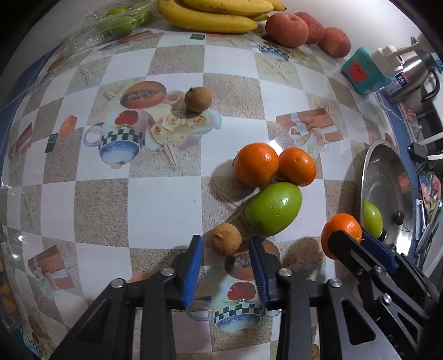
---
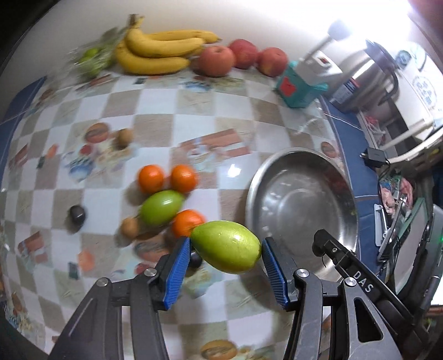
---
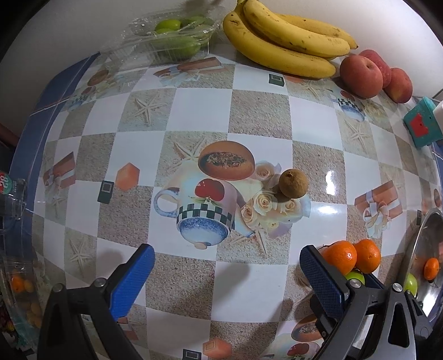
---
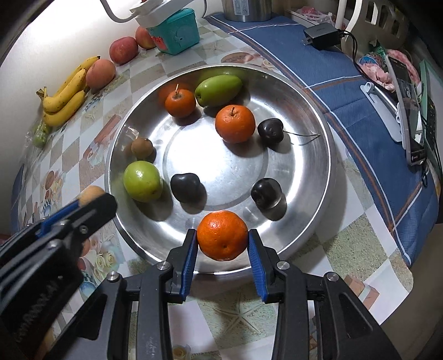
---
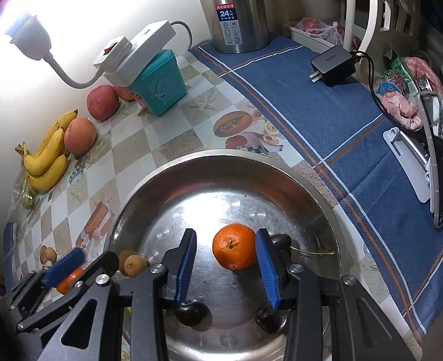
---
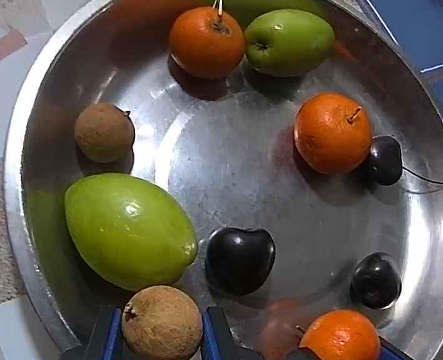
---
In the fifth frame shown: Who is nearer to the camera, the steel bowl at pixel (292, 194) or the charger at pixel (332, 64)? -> The steel bowl.
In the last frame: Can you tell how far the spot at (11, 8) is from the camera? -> 173 mm.
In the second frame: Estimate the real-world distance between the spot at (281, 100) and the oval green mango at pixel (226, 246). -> 340 mm.
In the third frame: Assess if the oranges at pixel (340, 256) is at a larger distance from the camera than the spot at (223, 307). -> No.
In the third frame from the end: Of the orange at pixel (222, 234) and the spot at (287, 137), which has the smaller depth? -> The orange at pixel (222, 234).
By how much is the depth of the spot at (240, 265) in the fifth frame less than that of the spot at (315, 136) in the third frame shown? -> 33 mm.
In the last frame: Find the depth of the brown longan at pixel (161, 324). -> 105 mm.
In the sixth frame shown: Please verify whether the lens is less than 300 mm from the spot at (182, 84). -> Yes.
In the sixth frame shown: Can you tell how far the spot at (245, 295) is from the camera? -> 165 mm.
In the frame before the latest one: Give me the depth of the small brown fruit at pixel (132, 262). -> 162 mm.
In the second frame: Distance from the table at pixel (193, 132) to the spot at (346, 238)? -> 327 mm.
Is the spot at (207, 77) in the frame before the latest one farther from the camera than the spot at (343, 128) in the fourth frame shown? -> Yes.
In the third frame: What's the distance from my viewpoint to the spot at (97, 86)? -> 212 mm.
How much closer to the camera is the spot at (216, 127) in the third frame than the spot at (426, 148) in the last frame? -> 35 mm.
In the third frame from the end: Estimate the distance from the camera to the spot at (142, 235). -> 145 mm.
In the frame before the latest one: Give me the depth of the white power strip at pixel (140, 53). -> 180 mm.
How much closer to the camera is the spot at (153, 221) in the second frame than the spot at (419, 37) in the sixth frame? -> 108 mm.
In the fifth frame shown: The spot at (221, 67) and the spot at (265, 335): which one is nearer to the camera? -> The spot at (265, 335).
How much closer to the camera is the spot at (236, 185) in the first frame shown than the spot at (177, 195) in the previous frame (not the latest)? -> 49 mm.
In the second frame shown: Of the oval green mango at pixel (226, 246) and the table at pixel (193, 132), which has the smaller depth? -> The oval green mango.
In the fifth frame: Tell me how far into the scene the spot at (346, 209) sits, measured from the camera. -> 157 mm.
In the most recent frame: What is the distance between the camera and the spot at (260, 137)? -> 194 mm.
